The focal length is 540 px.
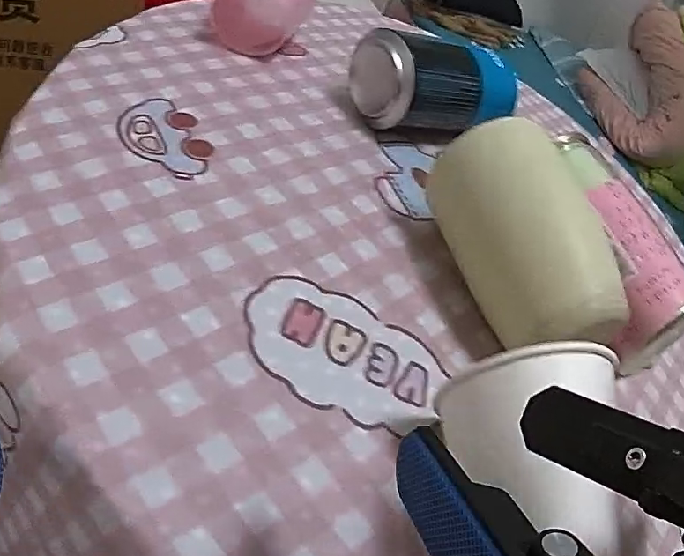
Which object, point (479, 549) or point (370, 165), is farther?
point (370, 165)

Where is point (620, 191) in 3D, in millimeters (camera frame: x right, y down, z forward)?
(170, -49, 290)

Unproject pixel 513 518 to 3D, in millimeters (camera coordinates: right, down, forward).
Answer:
(33, 41, 87)

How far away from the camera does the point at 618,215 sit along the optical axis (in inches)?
11.03

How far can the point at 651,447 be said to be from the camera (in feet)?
0.361

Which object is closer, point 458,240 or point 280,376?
point 280,376

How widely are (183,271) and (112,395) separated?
0.212 ft

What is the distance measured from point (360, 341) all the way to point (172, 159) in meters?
0.129

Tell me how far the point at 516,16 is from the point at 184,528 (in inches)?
67.79

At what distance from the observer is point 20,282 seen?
179 millimetres

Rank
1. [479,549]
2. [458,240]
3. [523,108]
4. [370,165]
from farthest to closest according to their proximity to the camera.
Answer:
[523,108] → [370,165] → [458,240] → [479,549]

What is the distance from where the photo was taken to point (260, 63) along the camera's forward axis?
0.357m

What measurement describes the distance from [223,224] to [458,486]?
0.577 feet

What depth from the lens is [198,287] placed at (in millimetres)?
213

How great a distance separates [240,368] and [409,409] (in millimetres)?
72

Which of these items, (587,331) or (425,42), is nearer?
(587,331)

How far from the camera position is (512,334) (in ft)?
0.769

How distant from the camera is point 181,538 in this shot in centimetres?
14.8

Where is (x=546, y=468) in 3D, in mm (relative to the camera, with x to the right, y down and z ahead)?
(66, 56, 152)

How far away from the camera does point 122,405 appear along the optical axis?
0.167 m

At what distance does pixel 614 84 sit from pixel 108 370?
5.837 feet

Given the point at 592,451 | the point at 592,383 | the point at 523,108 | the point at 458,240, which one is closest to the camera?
the point at 592,451

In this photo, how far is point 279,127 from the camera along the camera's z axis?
311mm
